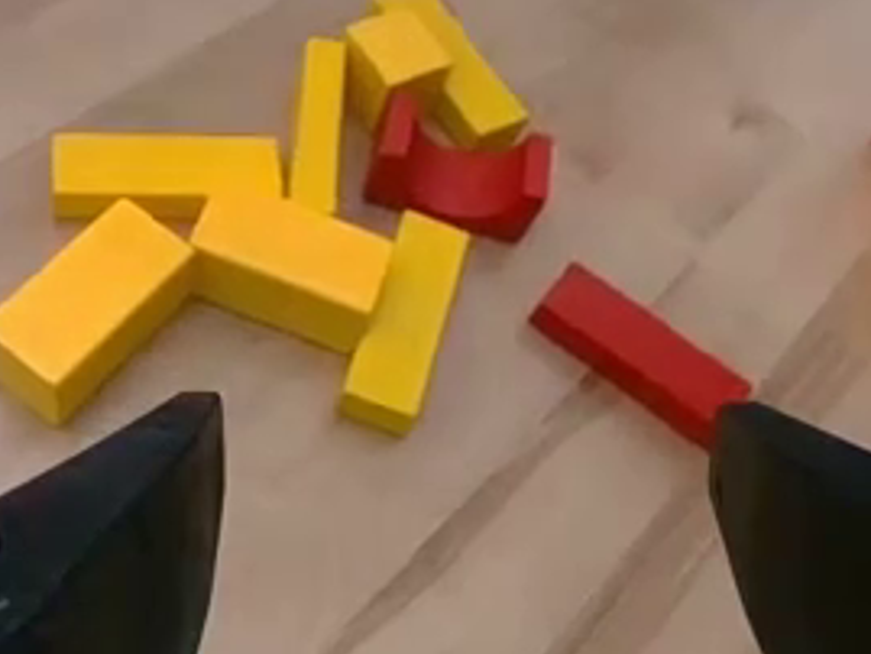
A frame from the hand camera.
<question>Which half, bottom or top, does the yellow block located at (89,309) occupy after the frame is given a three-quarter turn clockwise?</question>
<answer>bottom</answer>
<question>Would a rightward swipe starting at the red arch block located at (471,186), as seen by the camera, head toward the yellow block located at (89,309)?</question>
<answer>no</answer>
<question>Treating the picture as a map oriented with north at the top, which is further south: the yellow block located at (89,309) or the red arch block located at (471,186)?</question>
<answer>the yellow block</answer>
